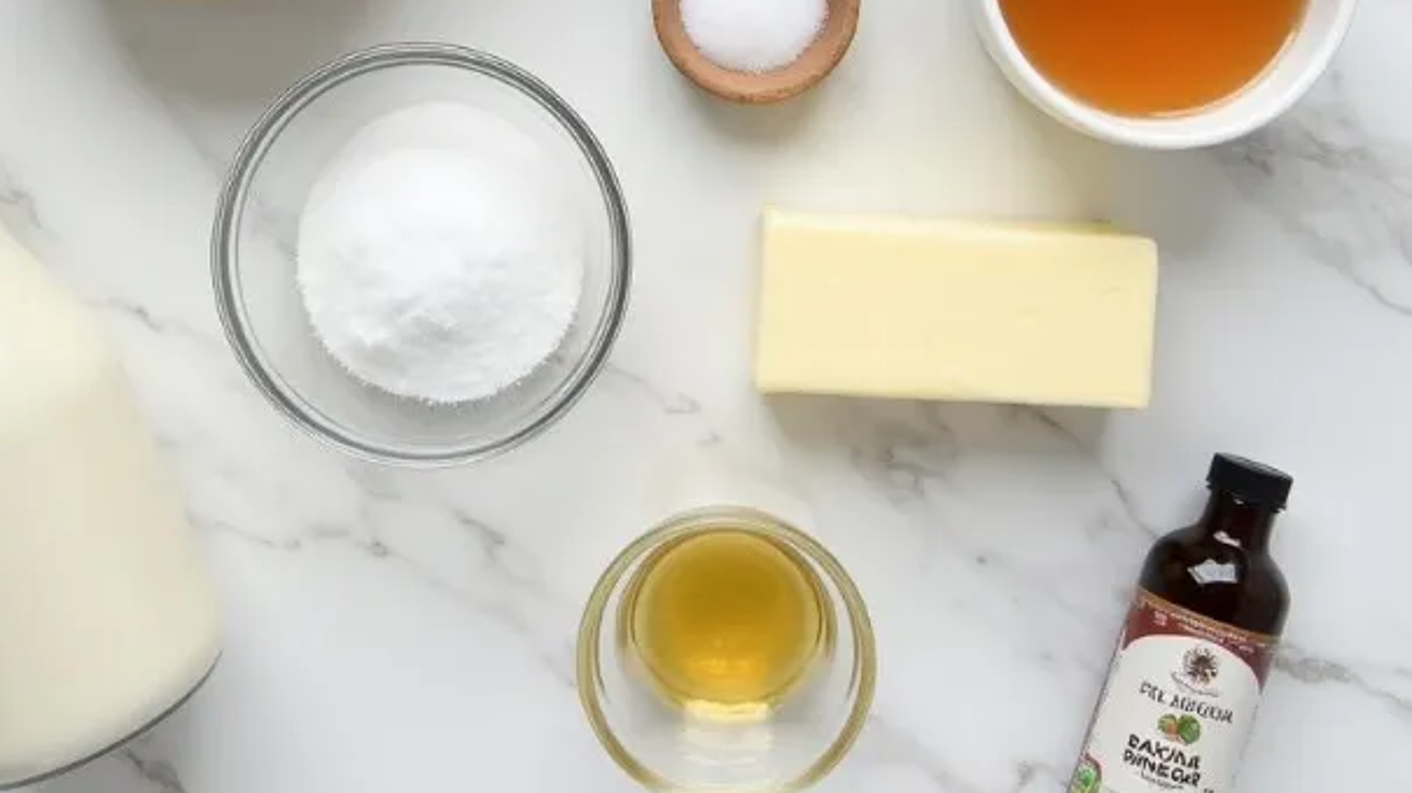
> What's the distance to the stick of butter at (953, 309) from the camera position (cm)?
77.8 cm, roughly.
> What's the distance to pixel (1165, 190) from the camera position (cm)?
80.9 cm, roughly.
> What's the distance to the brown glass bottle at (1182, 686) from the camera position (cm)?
77.1 cm, roughly.
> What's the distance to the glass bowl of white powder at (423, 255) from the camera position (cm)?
74.2 cm, roughly.
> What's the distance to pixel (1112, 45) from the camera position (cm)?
77.2 cm, roughly.
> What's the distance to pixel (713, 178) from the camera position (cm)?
80.4 cm, roughly.
